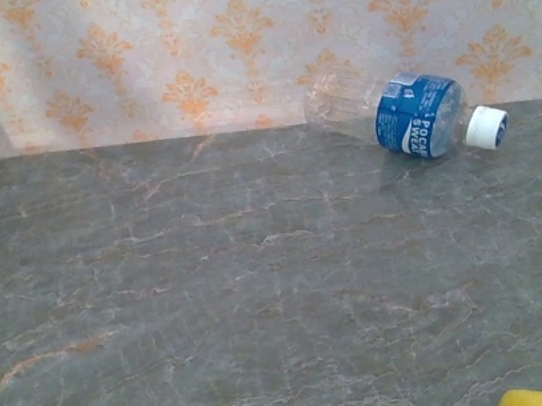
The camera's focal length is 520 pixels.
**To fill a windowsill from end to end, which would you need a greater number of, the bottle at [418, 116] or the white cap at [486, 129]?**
the white cap

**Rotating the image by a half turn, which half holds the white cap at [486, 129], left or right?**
left

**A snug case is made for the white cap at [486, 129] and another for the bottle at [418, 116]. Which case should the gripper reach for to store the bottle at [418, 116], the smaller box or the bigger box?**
the bigger box

